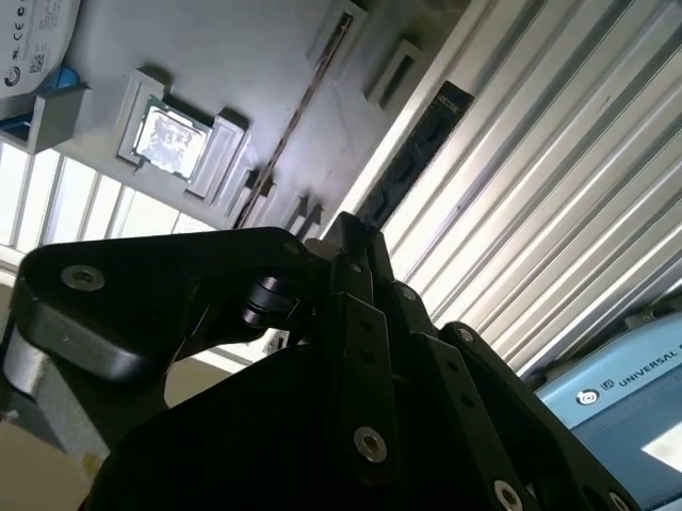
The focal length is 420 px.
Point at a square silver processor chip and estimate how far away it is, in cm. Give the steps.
Pixel: (172, 138)
Endpoints: (140, 126), (201, 153)
Apparent span = √((201 - 140)² + (153 - 126)²) = 67 px
Actual span ≈ 3.6 cm
Depth = focal length · actual span / apparent span = 420 · 3.6 / 67 = 22.6 cm
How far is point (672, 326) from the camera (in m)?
0.295
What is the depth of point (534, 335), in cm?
33.7
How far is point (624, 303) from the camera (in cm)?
32.1
